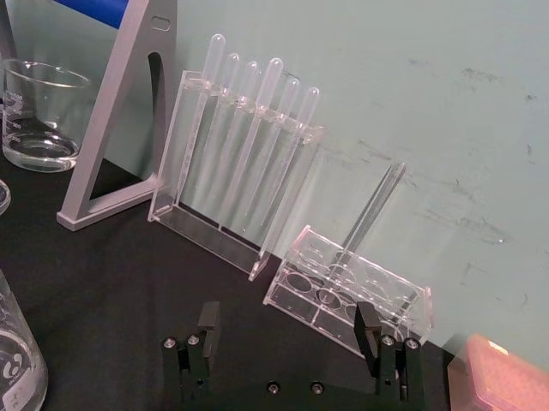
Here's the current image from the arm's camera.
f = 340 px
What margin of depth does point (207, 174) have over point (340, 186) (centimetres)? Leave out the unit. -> 6.5
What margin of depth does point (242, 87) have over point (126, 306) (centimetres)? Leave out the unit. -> 5.4
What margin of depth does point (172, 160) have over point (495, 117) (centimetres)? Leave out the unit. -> 8.6
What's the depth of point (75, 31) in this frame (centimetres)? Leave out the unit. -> 48.3
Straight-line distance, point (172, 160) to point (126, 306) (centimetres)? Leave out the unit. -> 17.8
